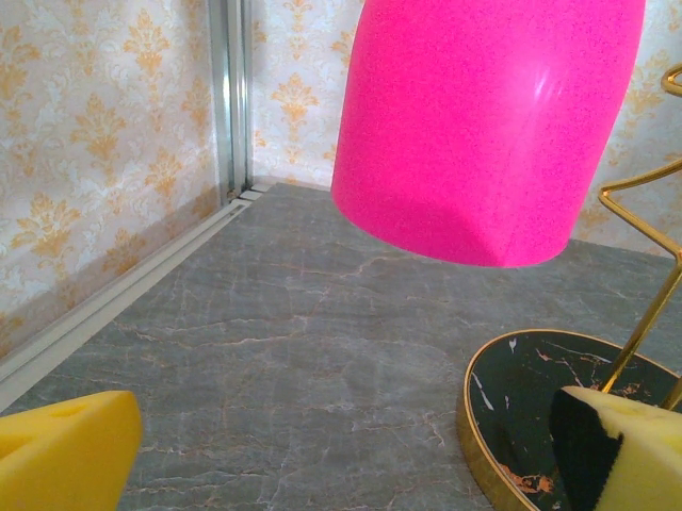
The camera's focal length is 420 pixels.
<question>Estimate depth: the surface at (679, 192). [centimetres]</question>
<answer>42.1</answer>
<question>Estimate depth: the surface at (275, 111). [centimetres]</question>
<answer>51.8</answer>
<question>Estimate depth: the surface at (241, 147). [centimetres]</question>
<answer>53.3</answer>
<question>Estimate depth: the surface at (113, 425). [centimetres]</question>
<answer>8.6</answer>
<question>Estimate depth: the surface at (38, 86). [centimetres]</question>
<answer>29.3</answer>
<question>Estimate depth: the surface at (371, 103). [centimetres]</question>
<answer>11.7</answer>
